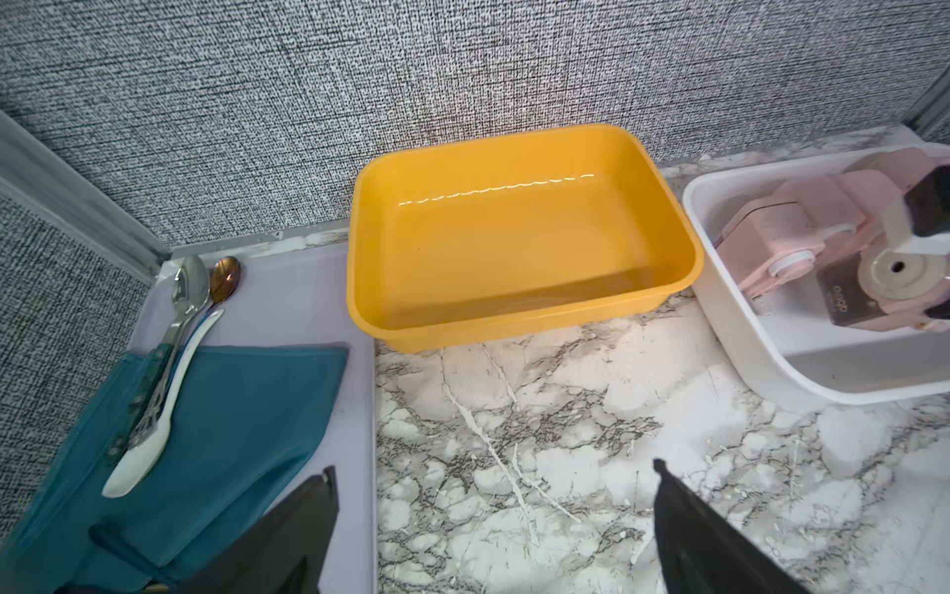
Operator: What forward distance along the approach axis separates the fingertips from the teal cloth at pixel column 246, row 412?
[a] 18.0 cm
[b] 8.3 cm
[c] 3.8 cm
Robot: [a] 18.0 cm
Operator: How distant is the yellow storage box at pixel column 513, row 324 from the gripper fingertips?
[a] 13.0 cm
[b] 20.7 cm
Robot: [b] 20.7 cm
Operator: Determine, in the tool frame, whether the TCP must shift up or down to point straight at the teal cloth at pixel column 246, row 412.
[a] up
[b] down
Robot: [b] down
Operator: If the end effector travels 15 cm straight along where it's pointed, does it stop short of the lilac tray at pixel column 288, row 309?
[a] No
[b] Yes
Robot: [b] Yes
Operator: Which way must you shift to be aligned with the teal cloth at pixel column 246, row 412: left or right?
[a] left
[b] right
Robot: [a] left
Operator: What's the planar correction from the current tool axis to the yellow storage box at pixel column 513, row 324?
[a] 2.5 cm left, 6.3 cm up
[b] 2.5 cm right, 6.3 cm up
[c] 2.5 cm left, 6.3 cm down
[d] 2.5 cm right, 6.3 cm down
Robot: [d] 2.5 cm right, 6.3 cm down
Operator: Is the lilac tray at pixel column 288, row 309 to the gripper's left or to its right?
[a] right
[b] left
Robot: [b] left
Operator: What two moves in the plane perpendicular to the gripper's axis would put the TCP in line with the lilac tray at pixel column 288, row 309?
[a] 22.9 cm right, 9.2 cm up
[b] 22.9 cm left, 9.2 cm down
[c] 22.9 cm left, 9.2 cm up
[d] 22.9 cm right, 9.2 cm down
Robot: [b] 22.9 cm left, 9.2 cm down
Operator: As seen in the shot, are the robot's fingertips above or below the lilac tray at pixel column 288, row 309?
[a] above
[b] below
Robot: [b] below
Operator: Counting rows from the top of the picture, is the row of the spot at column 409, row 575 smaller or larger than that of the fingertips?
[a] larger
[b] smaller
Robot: [a] larger
